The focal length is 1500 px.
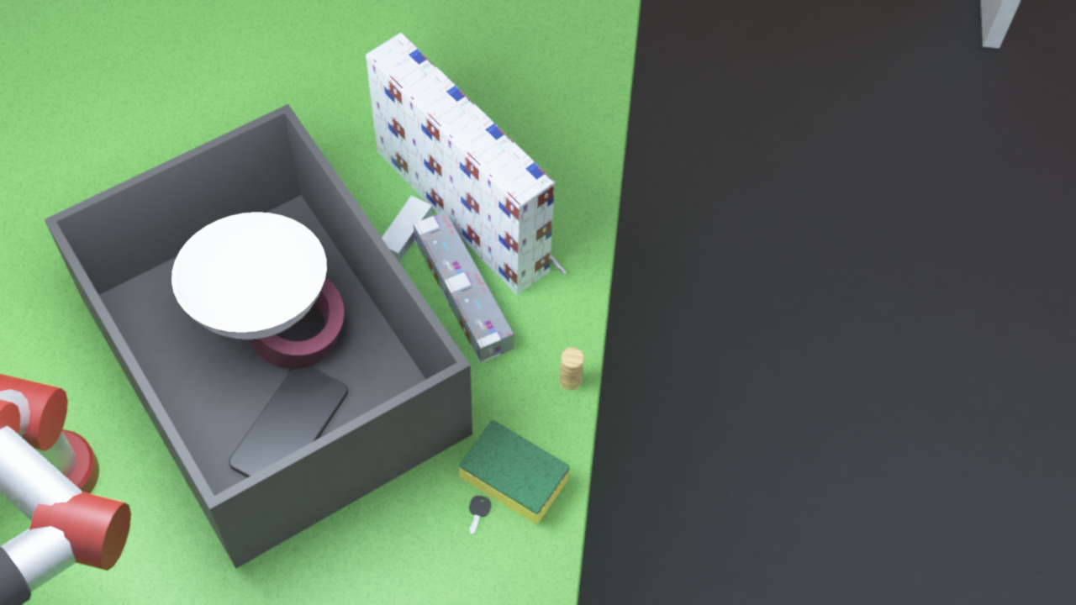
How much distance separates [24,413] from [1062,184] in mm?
1889

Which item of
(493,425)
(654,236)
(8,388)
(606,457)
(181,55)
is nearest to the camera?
(8,388)

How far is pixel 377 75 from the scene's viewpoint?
1.741 metres

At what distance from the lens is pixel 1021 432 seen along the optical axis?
2.418 m

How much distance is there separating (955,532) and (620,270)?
27.19 inches

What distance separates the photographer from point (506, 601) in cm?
160.9

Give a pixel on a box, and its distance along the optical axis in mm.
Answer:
[463,287], 1758 mm

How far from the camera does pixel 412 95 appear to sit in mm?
1705

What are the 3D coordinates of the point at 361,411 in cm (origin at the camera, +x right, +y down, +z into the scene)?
(-20.1, 12.4, 171.4)

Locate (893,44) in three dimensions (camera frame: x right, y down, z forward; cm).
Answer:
(66.7, -48.5, 281.6)

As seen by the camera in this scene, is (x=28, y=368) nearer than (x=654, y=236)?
Yes

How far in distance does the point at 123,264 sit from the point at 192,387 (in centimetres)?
17.3

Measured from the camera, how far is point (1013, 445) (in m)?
2.406

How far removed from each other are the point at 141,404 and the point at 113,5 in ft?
1.982

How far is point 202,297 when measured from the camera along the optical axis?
1.667 meters

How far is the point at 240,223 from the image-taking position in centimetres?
169.1

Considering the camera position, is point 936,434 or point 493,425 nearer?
point 493,425

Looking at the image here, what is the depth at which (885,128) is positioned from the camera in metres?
2.717
